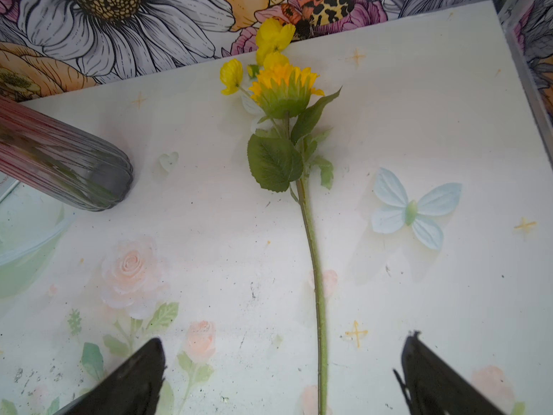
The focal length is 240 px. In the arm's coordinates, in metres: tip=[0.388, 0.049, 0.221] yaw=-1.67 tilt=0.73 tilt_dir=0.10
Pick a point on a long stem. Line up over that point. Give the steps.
Long stem: pixel (303, 195)
Where the gripper would land: (313, 298)
Offset right in the image ≈ -0.010 m
Offset up in the image ≈ 0.125 m
Image right, in the arm's axes = (cos(yaw), sin(yaw)) = (cos(-1.67), sin(-1.67)) = (-0.099, -0.995)
Image up, in the arm's axes = (-sin(yaw), cos(yaw)) = (0.995, -0.099)
Move = offset right × image right + offset up × image up = -0.010 × (-0.099, -0.995) + 0.125 × (0.995, -0.099) = (0.125, -0.002) m
Target = tip + move = (0.388, 0.049) + (0.125, -0.002) = (0.513, 0.047) m
Length of the move = √(0.125² + (-0.002)²) = 0.125 m
Lined up before moving (within 0.02 m)? 0.125 ≥ 0.02, so no
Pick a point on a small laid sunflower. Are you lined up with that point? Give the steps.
Small laid sunflower: pixel (282, 90)
Where the gripper would land: (313, 298)
Offset right in the image ≈ -0.028 m
Offset up in the image ≈ 0.231 m
Image right, in the arm's axes = (cos(yaw), sin(yaw)) = (cos(-1.67), sin(-1.67)) = (-0.099, -0.995)
Image up, in the arm's axes = (-sin(yaw), cos(yaw)) = (0.995, -0.099)
Move = offset right × image right + offset up × image up = -0.028 × (-0.099, -0.995) + 0.231 × (0.995, -0.099) = (0.233, 0.005) m
Target = tip + move = (0.388, 0.049) + (0.233, 0.005) = (0.621, 0.054) m
Length of the move = √(0.233² + 0.005²) = 0.233 m
Lined up (within 0.02 m)? 0.233 ≥ 0.02, so no
